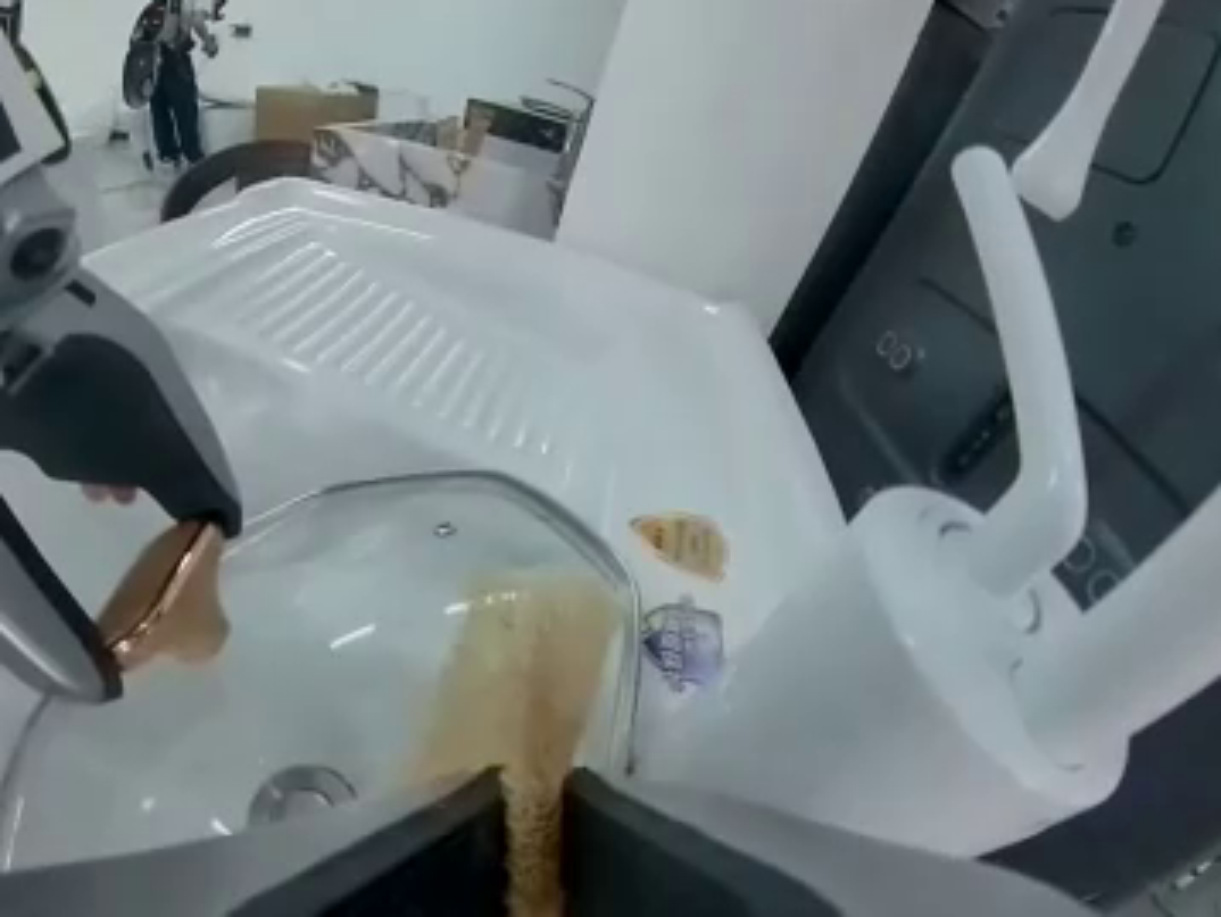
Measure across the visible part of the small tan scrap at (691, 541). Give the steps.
Physical size: about 4.2 cm
Edges: (644, 518), (727, 559)
Size in the image = sqrt((727 - 644)^2 + (559 - 518)^2) = 93 px
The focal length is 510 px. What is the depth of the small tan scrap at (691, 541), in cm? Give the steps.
Depth = focal length * physical size / size in the image = 510 * 4.2 / 93 = 23.0 cm
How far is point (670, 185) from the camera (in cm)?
42.4
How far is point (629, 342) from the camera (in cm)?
39.5
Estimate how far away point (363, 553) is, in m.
0.323
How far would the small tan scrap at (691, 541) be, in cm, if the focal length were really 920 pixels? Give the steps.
Depth = focal length * physical size / size in the image = 920 * 4.2 / 93 = 41.5 cm
